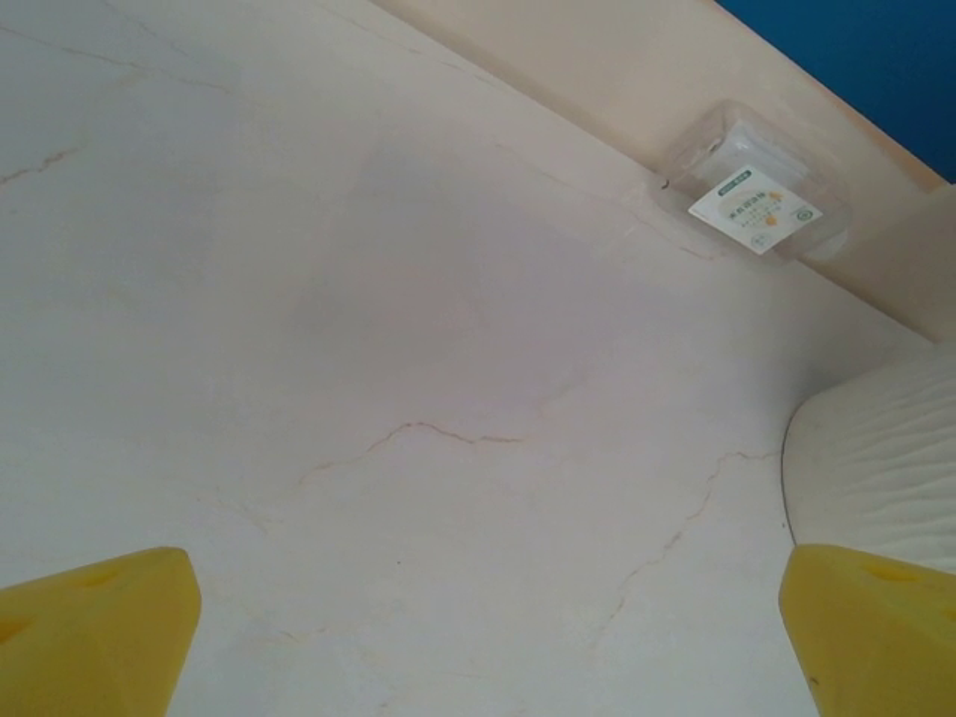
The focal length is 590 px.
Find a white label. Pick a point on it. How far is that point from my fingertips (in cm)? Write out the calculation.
Where the fingertips would meet: pixel (488, 576), depth ≈ 9.4 cm
White label: pixel (758, 212), depth ≈ 46.8 cm
Ahead = object depth - fingertip depth = 46.8 - 9.4 = 37.4 cm
Right of the fingertips ≈ 22.2 cm
Down from the fingertips ≈ -15.1 cm
Distance = √(ahead² + right² + down²) = √(37.4² + 22.2² + (-15.1)²) = 46.0 cm
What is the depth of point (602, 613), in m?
0.32
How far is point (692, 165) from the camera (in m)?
0.45
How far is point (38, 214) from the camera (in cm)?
26.1
